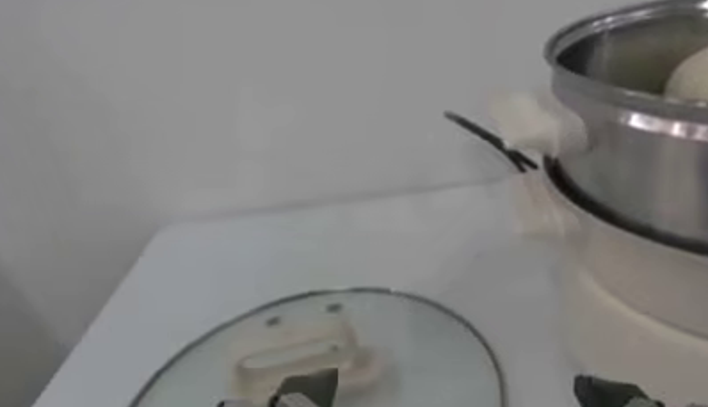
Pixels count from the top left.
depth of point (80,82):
26.3 in
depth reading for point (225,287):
23.1 in
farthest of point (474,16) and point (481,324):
point (474,16)
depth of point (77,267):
30.2 in
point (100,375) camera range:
19.9 in
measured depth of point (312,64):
25.3 in
